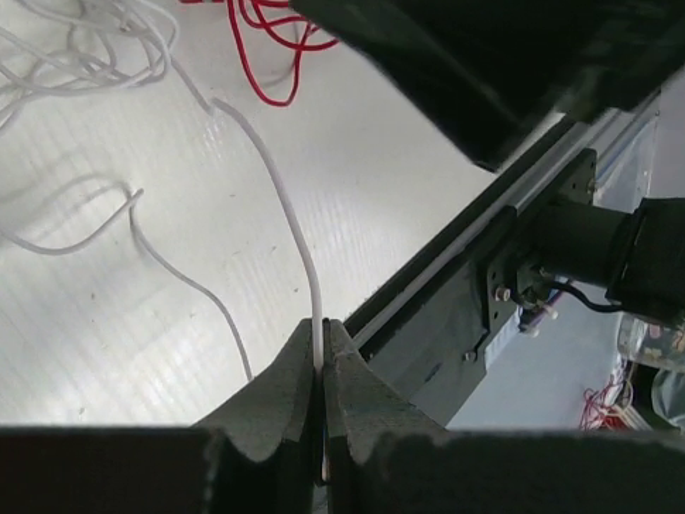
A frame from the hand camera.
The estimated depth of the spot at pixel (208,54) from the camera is 0.200 metres.
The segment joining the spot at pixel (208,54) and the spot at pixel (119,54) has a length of 0.034 metres.
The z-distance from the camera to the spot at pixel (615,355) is 0.841 metres.
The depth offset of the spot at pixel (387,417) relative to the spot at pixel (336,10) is -0.073 metres.
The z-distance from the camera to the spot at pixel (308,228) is 0.266 metres.
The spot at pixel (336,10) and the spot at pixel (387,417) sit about 0.117 metres from each other.
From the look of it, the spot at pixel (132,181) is 0.192 metres from the camera.
